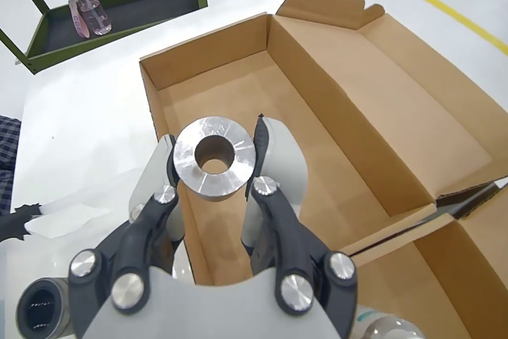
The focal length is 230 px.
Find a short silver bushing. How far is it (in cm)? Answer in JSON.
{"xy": [212, 137], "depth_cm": 11.5}
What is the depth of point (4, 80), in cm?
144.4
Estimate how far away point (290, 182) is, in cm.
9.8
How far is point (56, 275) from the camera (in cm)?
26.0
